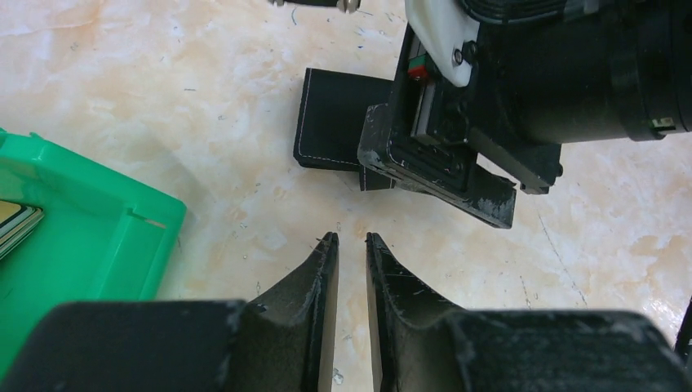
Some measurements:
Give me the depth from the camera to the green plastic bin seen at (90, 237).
approx. 0.196 metres

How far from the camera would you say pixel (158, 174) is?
approx. 0.217 metres

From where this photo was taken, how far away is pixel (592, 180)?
approx. 0.272 metres

